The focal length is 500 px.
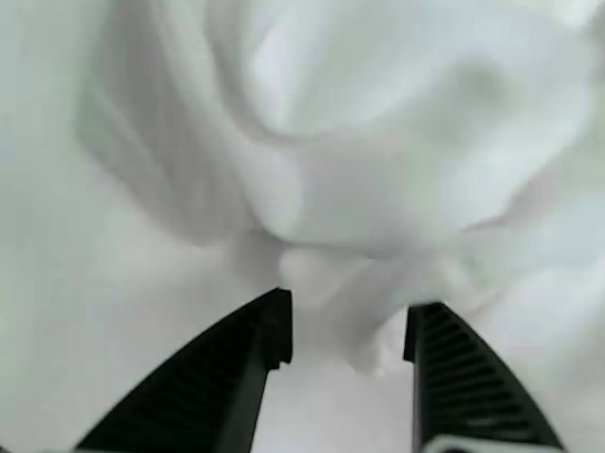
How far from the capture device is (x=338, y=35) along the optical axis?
0.415 feet

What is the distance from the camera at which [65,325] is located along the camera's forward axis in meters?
0.173

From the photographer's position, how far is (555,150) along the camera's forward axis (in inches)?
4.91

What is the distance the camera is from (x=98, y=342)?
17.2cm

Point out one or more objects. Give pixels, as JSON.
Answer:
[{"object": "white shirt", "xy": [404, 158]}]

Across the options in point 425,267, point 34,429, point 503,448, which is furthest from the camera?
point 34,429

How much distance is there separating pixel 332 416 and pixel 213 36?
4.61 inches

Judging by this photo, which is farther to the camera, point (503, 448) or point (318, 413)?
point (318, 413)

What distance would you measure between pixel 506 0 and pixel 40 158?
0.461 feet

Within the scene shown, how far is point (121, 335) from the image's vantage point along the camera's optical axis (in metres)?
0.169

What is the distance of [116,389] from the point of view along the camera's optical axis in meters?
0.175

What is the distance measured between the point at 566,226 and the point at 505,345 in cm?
3.8

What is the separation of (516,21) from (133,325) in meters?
0.142

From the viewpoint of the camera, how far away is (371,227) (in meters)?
0.131

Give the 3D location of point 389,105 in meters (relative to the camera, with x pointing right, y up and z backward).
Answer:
(0.022, 0.031, -0.128)

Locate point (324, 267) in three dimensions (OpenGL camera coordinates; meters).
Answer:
(0.006, -0.012, -0.142)

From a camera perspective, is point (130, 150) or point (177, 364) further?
point (130, 150)

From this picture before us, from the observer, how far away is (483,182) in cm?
12.6
